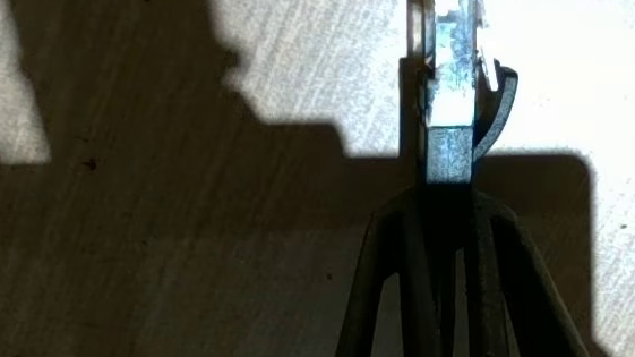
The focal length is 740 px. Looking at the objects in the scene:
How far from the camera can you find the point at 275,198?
0.429ft

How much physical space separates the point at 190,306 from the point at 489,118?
2.49 inches

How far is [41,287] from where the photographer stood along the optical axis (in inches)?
5.42

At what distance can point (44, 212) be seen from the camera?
134 millimetres

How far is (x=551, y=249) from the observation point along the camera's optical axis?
12.9cm

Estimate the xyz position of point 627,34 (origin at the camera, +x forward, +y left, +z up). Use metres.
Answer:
(0.118, -0.050, 0.023)

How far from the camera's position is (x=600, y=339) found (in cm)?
13.3

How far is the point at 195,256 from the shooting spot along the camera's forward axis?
13.4 cm

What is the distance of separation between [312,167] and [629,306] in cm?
6.4

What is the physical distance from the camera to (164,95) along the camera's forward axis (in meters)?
0.127

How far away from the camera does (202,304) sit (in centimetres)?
13.7

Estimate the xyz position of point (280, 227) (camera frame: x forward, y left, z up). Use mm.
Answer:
(132, 6, -9)
